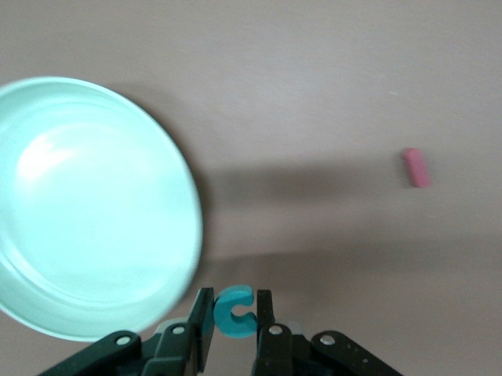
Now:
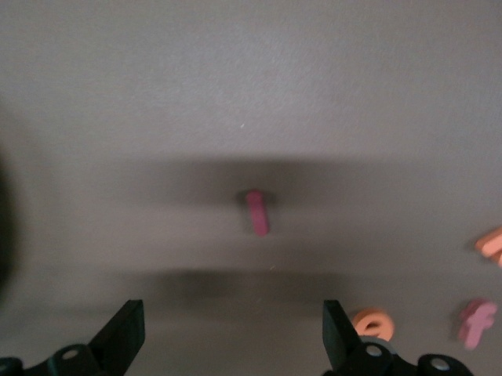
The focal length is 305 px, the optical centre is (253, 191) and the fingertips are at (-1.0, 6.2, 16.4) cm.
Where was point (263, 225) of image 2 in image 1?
[427, 176]
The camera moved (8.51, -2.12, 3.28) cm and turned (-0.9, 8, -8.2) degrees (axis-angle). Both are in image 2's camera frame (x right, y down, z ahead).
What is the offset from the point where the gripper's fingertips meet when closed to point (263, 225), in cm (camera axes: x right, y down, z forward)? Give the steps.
In image 1: (427, 176)
Lens distortion: small
With the camera's turn undone = (427, 176) rotated by (0.9, -8, 8.2) degrees = (375, 193)
Parallax in x = 375 - 263 = 112 px
Pixels from centre = 375 - 253 = 122 px
Depth = (focal length * move right - pixels from centre * move ahead) / parallax = (305 * 8.51 - 122 * 3.28) / 112 = (2595.55 - 400.16) / 112 = 2195.39 / 112 = 19.6 cm
Right of the camera = (x - centre x) * depth / focal length = (263 - 253) * 19.6 / 305 = 0.6 cm
Down from the camera = (y - centre y) * depth / focal length = (225 - 191) * 19.6 / 305 = 2.2 cm
Offset = (right, down, depth) - fingertips = (0.6, 2.2, 19.6) - (-1.0, 6.2, 16.4) = (1.6, -4.0, 3.2) cm
Is that point where the fingertips would close? no
